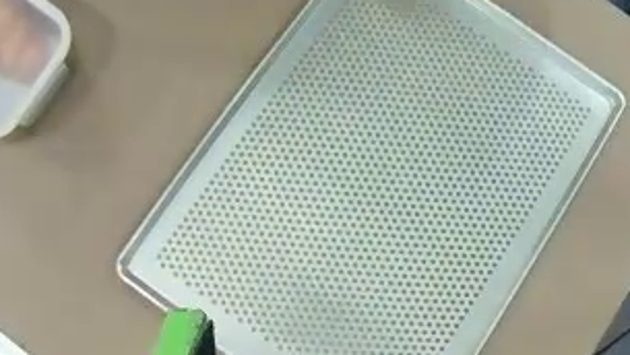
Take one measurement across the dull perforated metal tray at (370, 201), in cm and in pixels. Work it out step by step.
Physical size: about 30.8 cm
Opposite edges: (237, 97), (518, 287)
Size in the image = sqrt((518 - 237)^2 + (287 - 97)^2) = 339 px
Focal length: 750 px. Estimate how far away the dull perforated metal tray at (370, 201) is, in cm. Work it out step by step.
Depth = focal length * physical size / size in the image = 750 * 30.8 / 339 = 68.1 cm
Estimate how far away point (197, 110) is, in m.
0.660
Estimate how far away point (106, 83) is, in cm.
65.2
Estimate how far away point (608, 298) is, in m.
0.675
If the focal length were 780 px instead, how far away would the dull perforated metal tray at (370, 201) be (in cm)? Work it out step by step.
Depth = focal length * physical size / size in the image = 780 * 30.8 / 339 = 70.9 cm
